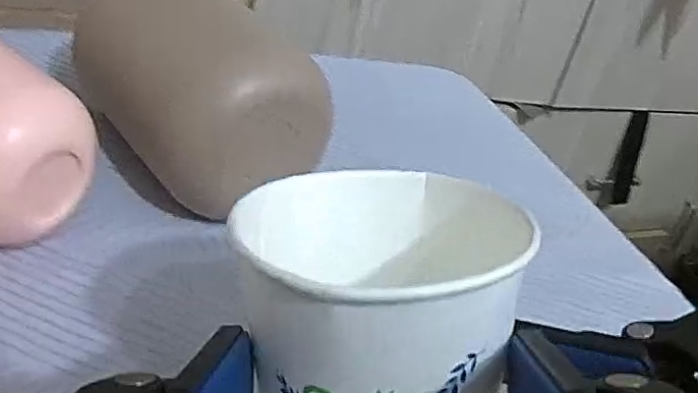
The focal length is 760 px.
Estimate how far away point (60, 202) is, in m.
0.25
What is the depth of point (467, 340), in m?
0.13
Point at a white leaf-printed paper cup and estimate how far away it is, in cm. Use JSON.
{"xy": [383, 342], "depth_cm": 12.4}
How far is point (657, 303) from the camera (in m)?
0.34
